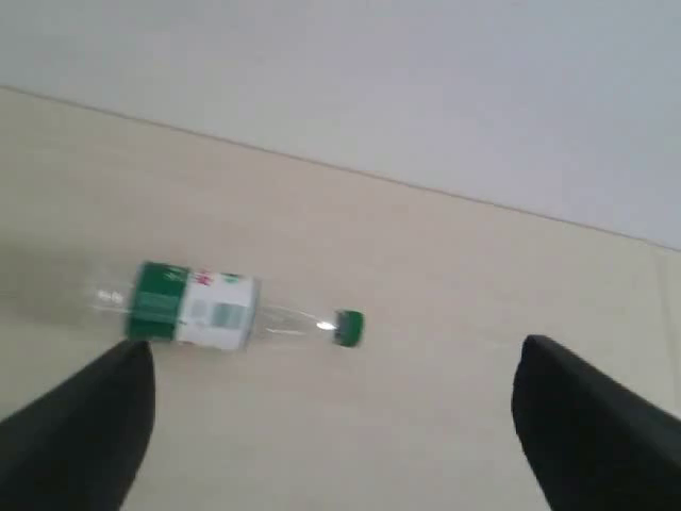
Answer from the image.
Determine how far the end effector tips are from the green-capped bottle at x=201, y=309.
about 30.3 cm
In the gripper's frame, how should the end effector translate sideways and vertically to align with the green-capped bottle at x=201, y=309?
left 10.2 cm; down 12.3 cm
